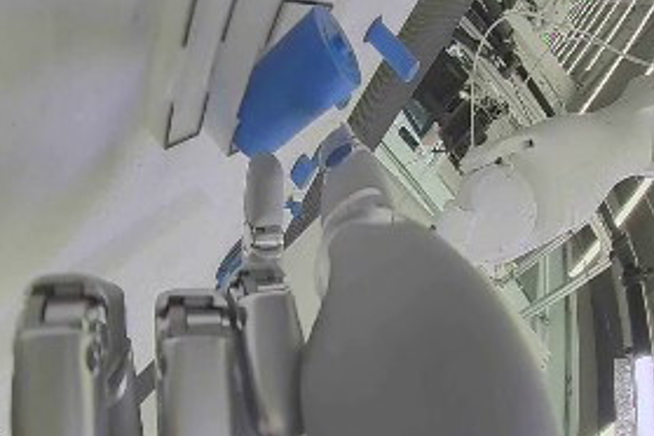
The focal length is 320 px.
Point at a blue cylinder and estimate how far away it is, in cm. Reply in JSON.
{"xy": [312, 71], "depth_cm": 11.4}
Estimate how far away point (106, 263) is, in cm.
14.5
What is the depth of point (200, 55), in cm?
9.5
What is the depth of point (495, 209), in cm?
29.9
